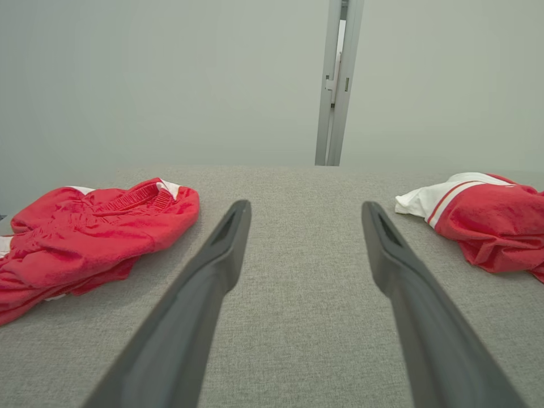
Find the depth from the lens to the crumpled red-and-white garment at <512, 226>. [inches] approx. 9.7 in
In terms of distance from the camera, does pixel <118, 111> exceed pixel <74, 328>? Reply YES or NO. YES
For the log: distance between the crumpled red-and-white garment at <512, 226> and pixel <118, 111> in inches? approx. 33.4 in
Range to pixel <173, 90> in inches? approx. 28.7 in
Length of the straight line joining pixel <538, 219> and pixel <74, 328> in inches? approx. 16.2 in
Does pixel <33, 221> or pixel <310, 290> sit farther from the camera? pixel <33, 221>
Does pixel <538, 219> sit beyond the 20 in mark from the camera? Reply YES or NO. NO
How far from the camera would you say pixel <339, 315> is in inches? approx. 9.2 in
